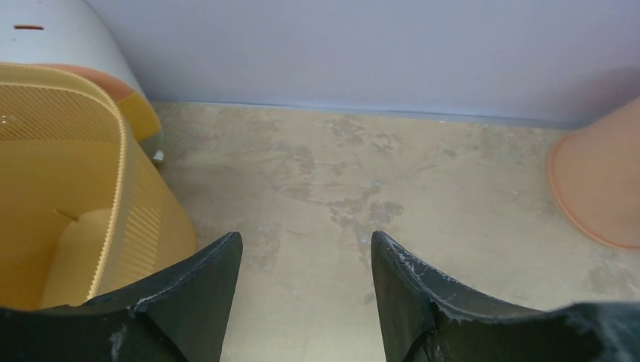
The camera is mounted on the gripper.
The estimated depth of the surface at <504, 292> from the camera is 523 millimetres.
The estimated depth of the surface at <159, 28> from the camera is 462 millimetres.
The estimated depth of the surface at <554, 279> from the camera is 540 millimetres.
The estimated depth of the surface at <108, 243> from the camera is 210 millimetres.
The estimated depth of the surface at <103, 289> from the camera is 207 millimetres.
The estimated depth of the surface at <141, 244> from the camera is 260 millimetres.
